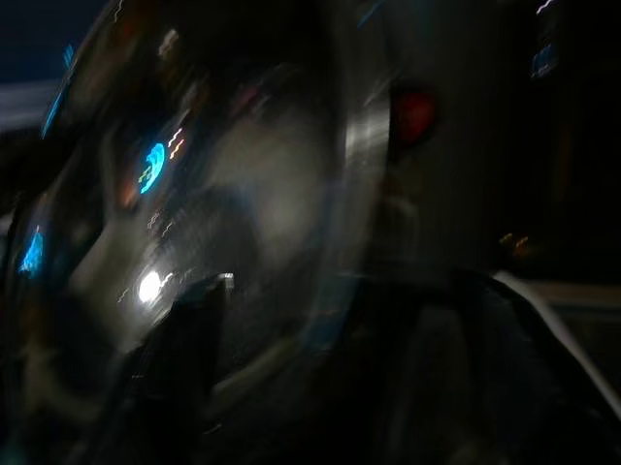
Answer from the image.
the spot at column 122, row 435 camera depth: 6.4 cm
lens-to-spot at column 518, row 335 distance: 7.8 cm
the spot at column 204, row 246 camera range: 16.0 cm
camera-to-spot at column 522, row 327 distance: 7.8 cm
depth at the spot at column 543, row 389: 6.9 cm
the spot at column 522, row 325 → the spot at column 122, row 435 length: 7.7 cm
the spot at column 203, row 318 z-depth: 8.7 cm
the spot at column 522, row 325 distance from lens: 7.9 cm
